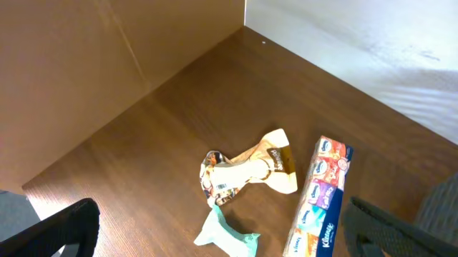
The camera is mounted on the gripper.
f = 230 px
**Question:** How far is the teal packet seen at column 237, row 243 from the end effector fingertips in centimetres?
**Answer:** 38.2 cm

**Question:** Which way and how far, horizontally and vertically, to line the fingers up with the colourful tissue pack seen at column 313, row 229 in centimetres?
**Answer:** 15.8 cm right, then 28.7 cm down

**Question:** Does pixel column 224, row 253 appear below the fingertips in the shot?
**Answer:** Yes

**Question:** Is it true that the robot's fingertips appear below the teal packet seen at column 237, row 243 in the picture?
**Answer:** No

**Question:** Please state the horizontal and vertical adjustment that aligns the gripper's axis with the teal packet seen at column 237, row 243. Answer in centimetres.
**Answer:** 1.6 cm right, then 31.0 cm down

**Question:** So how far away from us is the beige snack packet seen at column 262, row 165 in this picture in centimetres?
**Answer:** 51.8 cm

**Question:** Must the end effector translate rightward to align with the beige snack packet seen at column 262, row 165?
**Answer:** Yes

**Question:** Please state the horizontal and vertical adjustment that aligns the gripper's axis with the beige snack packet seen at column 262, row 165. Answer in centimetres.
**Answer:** 7.4 cm right, then 22.8 cm down

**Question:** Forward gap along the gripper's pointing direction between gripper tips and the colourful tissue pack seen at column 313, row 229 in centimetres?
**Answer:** 23.5 cm

